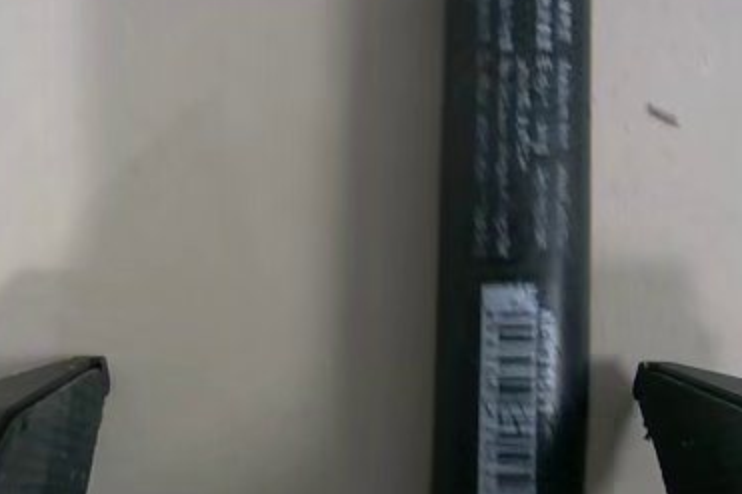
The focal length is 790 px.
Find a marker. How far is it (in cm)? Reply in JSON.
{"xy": [513, 223], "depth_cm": 9.0}
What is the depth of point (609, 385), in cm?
10.3
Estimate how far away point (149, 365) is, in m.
0.10
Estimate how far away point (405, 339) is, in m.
0.10
